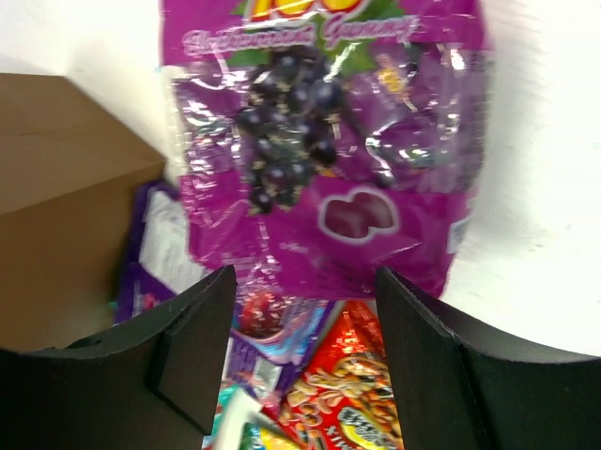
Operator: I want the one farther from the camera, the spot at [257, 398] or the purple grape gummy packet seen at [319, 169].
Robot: spot at [257, 398]
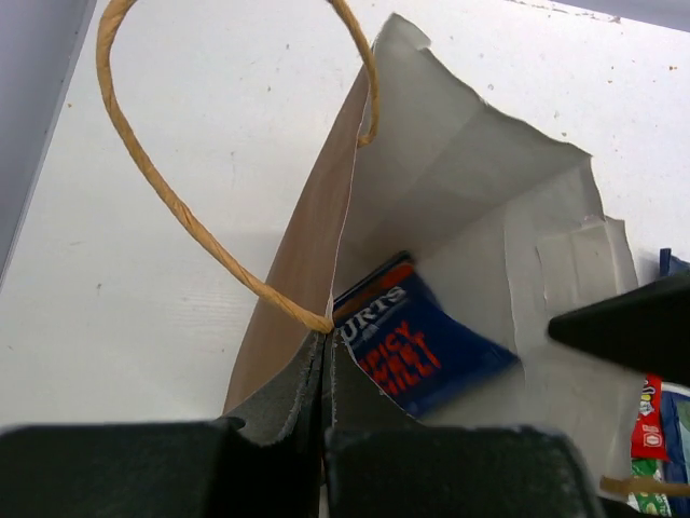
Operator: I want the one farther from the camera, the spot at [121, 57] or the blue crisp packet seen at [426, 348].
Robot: spot at [121, 57]
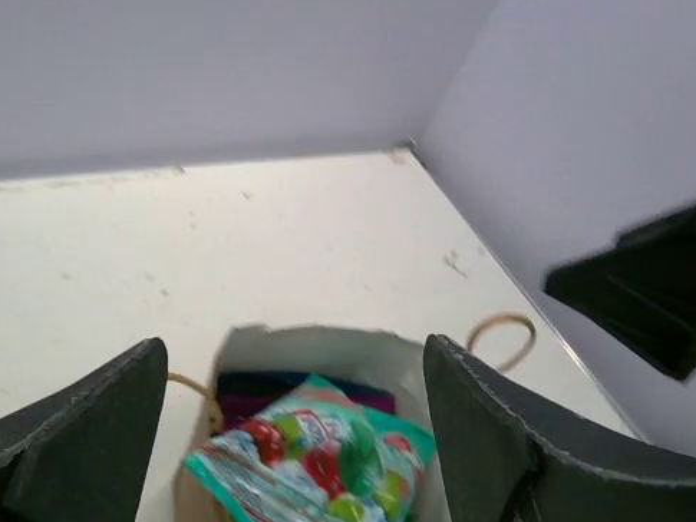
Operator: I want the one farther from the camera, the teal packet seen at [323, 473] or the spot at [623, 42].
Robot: spot at [623, 42]
